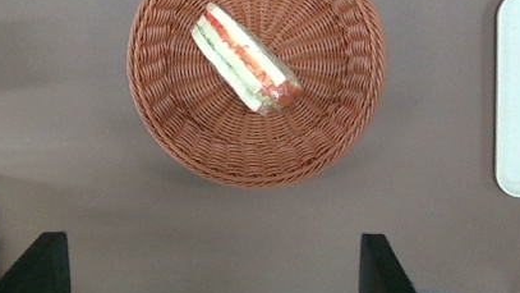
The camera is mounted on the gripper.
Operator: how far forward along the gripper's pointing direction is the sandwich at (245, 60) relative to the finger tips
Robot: About 35.6 centimetres, forward only.
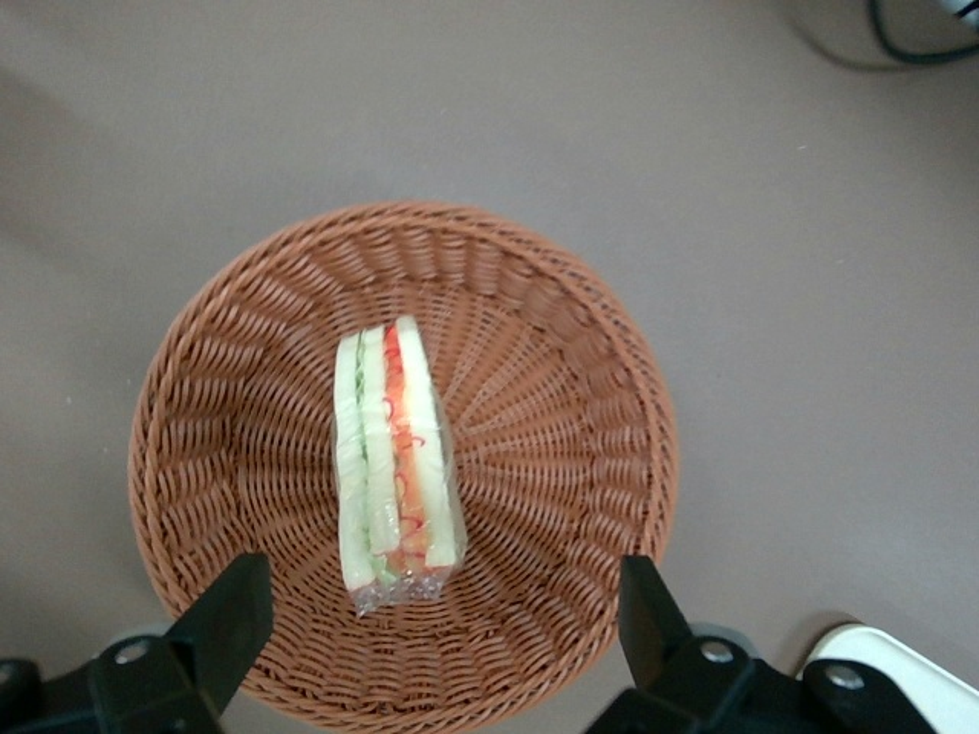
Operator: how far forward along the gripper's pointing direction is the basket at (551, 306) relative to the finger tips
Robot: About 19.0 centimetres, forward only.
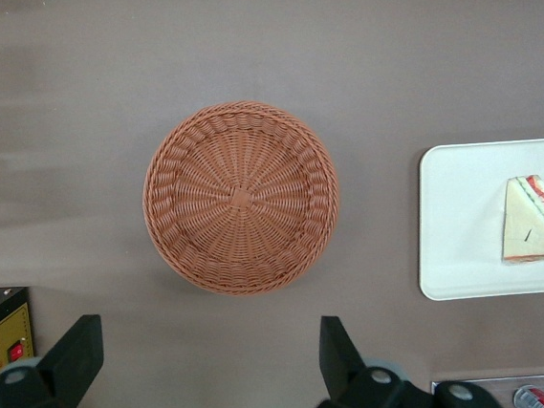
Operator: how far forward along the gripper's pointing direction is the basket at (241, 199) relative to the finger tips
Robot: About 43.8 centimetres, forward only.
